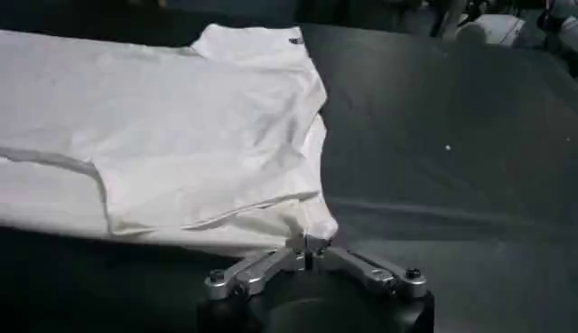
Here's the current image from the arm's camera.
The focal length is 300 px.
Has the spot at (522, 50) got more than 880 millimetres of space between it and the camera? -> no
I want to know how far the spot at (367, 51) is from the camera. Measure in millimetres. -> about 540 millimetres
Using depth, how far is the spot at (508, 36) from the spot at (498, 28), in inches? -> about 6.8 inches
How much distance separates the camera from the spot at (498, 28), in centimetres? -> about 234.7 centimetres
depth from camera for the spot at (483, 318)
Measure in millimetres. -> about 220 millimetres
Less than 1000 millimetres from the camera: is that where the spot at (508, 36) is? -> no
